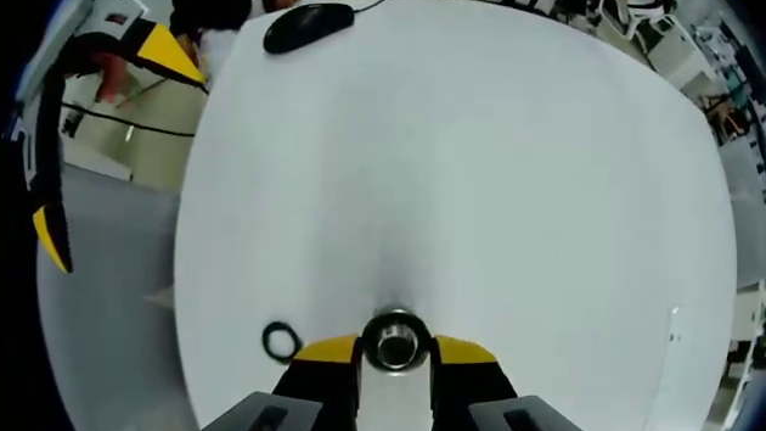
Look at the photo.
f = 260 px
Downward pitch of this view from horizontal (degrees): 77
